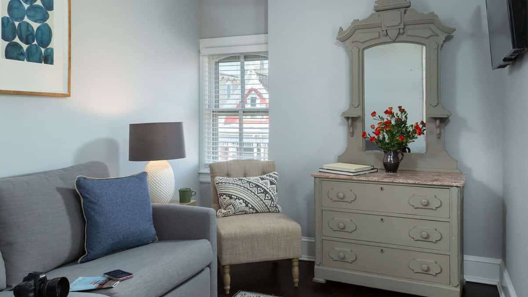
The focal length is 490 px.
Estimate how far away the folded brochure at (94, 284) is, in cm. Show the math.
Opposite edges: (69, 285), (119, 281)
Physical size ≈ 21.0 cm
Size in the image = √((119 - 69)² + (285 - 281)²) = 50 px
Distance = focal length × physical size / size in the image = 490 × 21.0 / 50 = 205.8 cm
